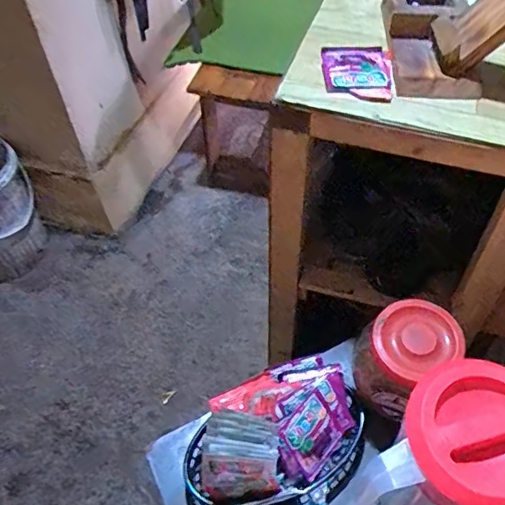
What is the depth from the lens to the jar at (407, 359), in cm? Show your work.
Edges: (444, 309), (359, 395)
Physical size across the view ≈ 14.4 cm
Size in the image = √((444 - 359)² + (395 - 309)²) = 121 px
Focal length ≈ 530 px
Distance from the camera = focal length × physical size / size in the image = 530 × 14.4 / 121 = 63.1 cm
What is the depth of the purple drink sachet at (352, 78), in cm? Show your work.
Edges: (322, 73), (391, 73)
Physical size across the view ≈ 8.0 cm
Size in the image = 391 - 322 = 69 px
Distance from the camera = focal length × physical size / size in the image = 530 × 8.0 / 69 = 61.4 cm
